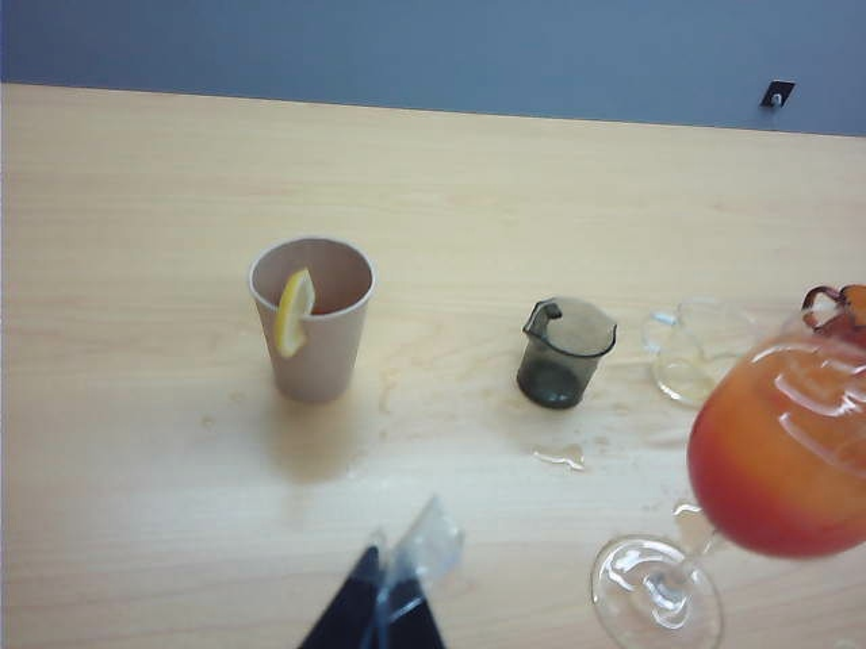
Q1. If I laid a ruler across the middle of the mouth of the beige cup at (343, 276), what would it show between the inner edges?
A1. ~68 mm.

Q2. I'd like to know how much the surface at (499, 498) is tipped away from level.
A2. ~0°.

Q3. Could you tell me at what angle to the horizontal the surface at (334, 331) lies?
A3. ~81°.

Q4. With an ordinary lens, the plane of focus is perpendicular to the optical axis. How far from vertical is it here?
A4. ~44°.

